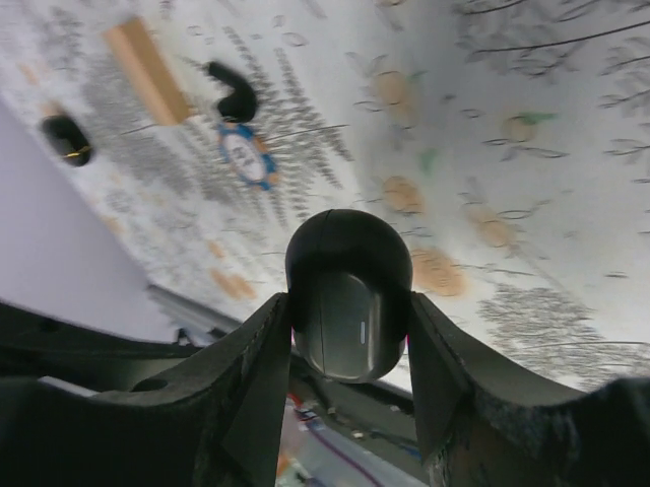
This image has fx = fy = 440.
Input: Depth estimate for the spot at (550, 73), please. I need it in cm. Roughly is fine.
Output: 10 cm from the camera.
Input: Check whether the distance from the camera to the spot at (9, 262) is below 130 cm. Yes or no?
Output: yes
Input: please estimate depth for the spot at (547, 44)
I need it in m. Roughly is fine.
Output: 0.10 m, roughly.
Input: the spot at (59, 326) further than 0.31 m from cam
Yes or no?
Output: no
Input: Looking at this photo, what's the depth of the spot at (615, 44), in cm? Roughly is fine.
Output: Estimated at 9 cm.
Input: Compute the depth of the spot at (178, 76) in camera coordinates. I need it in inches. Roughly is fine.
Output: It's 9 in away.
